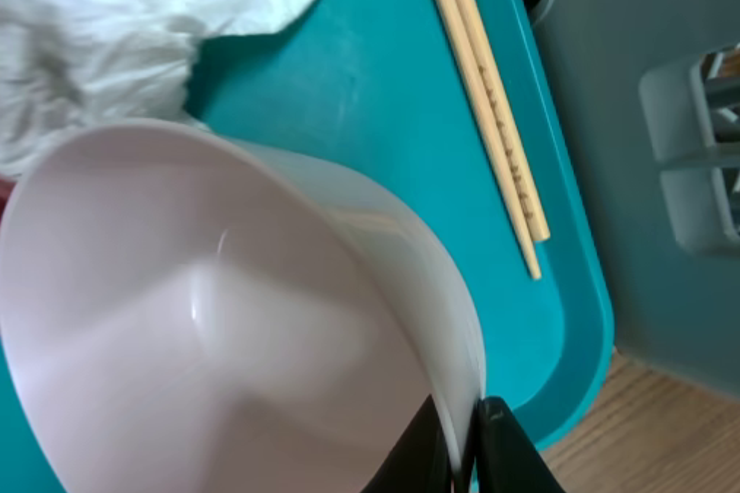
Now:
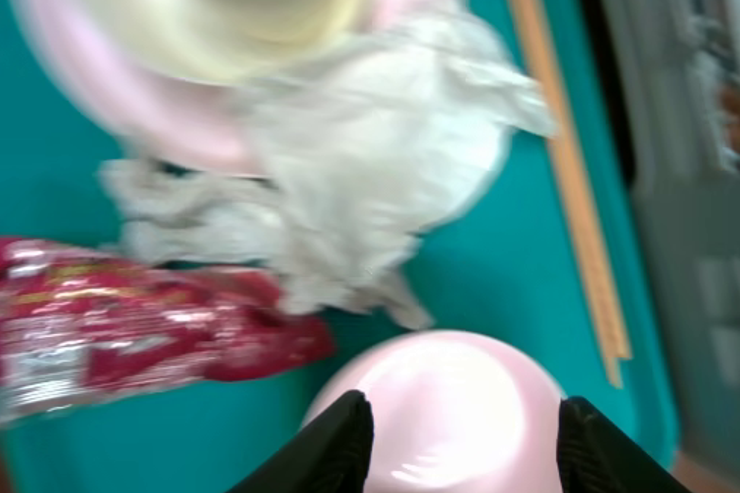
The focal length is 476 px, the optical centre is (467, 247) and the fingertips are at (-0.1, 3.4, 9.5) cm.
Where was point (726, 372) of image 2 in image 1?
[679, 230]
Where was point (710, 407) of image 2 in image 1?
[655, 284]
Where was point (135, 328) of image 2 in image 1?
out of view
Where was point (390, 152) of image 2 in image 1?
out of view
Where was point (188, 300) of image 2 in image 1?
out of view
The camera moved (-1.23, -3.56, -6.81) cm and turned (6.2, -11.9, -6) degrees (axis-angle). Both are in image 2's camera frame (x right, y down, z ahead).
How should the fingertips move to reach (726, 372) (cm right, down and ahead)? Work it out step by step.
Match in image 1: (679, 230)
Lens distortion: small
Without the rotation = (679, 230) rotated by (-6.2, 11.9, 6) degrees = (811, 314)
Parallax in x = 811 - 726 = 85 px
Pixels from centre = 811 - 467 = 344 px
Depth = (focal length × move right - pixels from centre × move ahead) / parallax = (476 × (-1.23) - 344 × (-6.81)) / 85 = (-585.48 - (-2342.64)) / 85 = 1757.16 / 85 = 20.7 cm
Right of the camera ≈ 11.4 cm
Down from the camera ≈ 5.5 cm
From the fingertips = (right, down, depth) - fingertips = (11.4, 5.5, 20.7) - (-0.1, 3.4, 9.5) = (11.5, 2.1, 11.2) cm
Is that point where the fingertips would close? no
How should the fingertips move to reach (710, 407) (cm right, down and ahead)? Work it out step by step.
Match in image 1: (655, 284)
Lens distortion: small
Without the rotation = (655, 284) rotated by (-6.2, 11.9, 6) degrees = (777, 372)
Parallax in x = 777 - 710 = 67 px
Pixels from centre = 777 - 467 = 310 px
Depth = (focal length × move right - pixels from centre × move ahead) / parallax = (476 × (-1.23) - 310 × (-6.81)) / 67 = (-585.48 - (-2111.1)) / 67 = 1525.62 / 67 = 22.8 cm
Right of the camera = (x - centre x) × depth / focal length = (710 - 467) × 22.8 / 476 = 11.6 cm
Down from the camera = (y - centre y) × depth / focal length = (407 - 247) × 22.8 / 476 = 7.7 cm
From the fingertips = (right, down, depth) - fingertips = (11.6, 7.7, 22.8) - (-0.1, 3.4, 9.5) = (11.7, 4.3, 13.3) cm
Is that point where the fingertips would close? no
